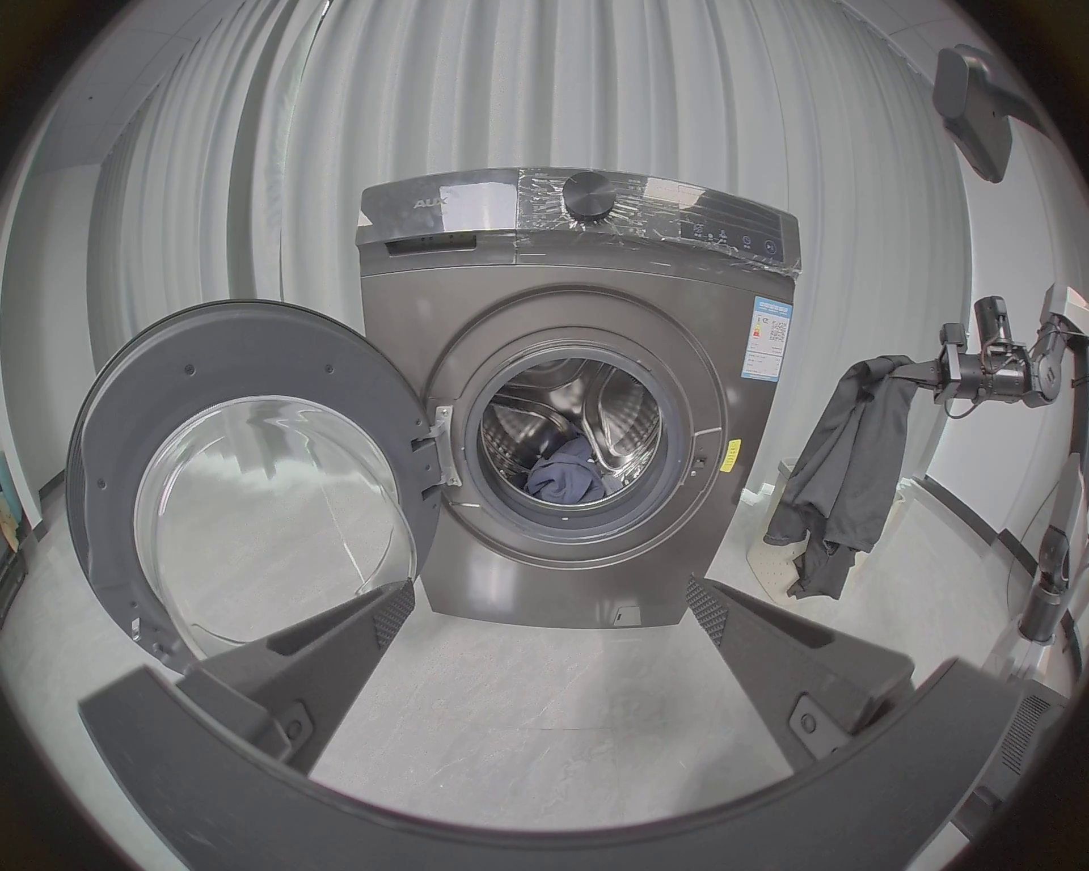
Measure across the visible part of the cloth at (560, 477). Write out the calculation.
True size ~ 10.5 cm
Edge pixels: (552, 453), (570, 504)
Apparent size = sqrt((570 - 552)**2 + (504 - 453)**2) = 54 px
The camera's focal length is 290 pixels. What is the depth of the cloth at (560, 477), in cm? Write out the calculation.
Distance = focal length * true size / apparent size = 290 * 10.5 / 54 = 56.4 cm
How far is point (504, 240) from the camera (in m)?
0.293
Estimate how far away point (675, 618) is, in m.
0.583
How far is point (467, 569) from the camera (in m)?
0.529
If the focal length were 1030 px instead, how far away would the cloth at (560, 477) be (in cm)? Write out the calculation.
Distance = focal length * true size / apparent size = 1030 * 10.5 / 54 = 200.3 cm
